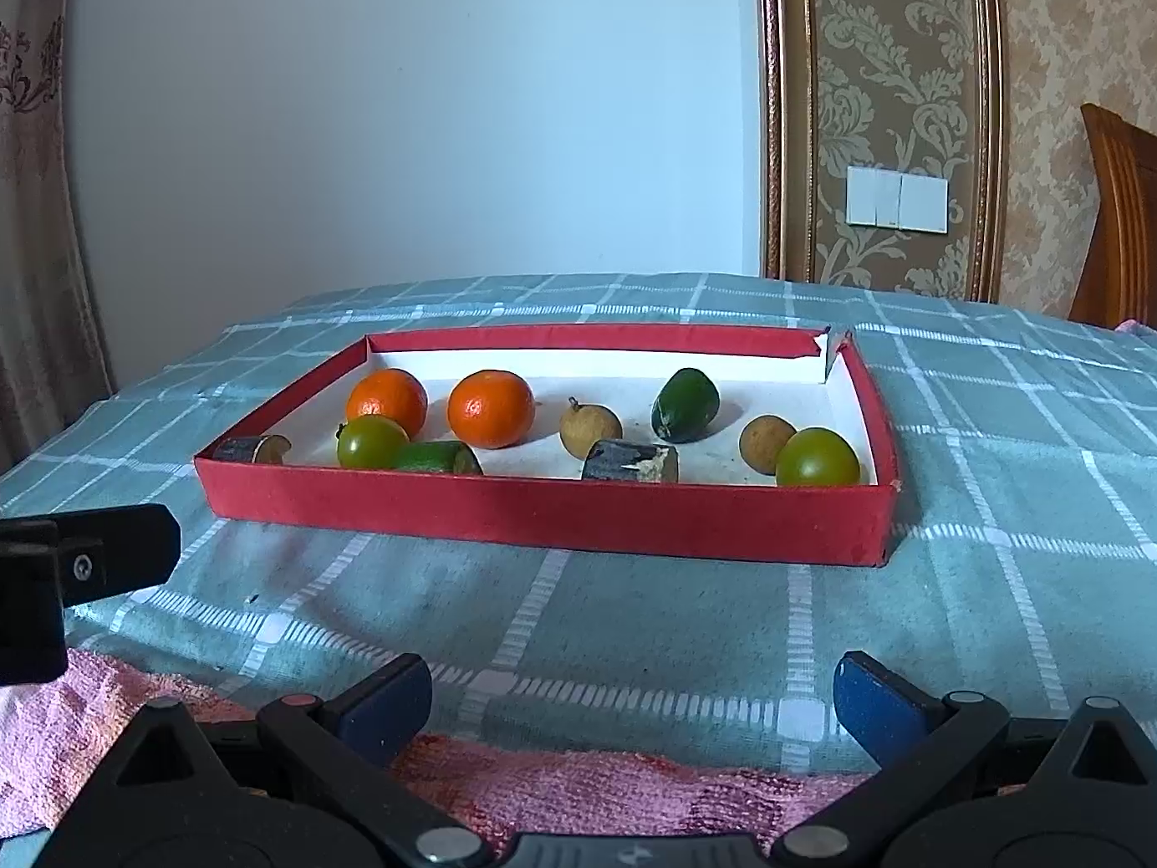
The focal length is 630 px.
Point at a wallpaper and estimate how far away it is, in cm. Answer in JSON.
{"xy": [892, 15], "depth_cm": 63.1}
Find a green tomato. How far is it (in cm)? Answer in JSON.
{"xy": [372, 441], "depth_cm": 26.4}
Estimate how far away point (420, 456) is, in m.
0.243
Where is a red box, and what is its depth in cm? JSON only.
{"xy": [748, 521], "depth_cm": 21.1}
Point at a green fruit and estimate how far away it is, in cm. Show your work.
Position in the image: (688, 400)
Opposite edges: (660, 392), (709, 423)
Size in the image = √((709 − 660)² + (423 − 392)²) = 58 px
Real size ≈ 2.8 cm
Depth = focal length × real size / size in the image = 630 × 2.8 / 58 = 30.4 cm
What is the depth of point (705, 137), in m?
0.806
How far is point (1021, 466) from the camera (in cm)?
28.5
